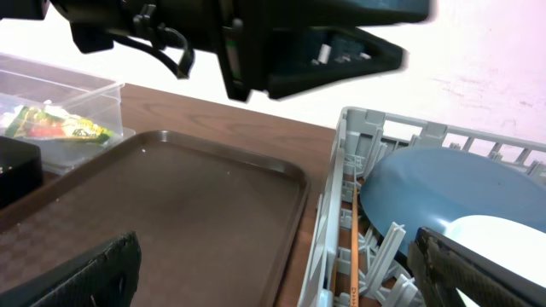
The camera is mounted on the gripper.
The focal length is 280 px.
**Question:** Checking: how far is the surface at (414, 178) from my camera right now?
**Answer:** Its depth is about 11.0 in.

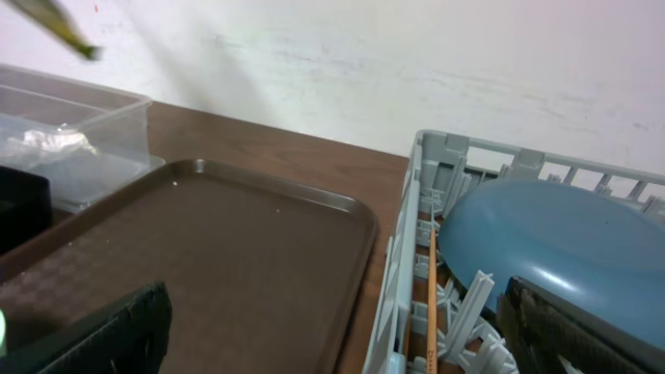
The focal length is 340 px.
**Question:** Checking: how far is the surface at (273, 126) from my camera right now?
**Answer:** Its depth is about 26.3 in.

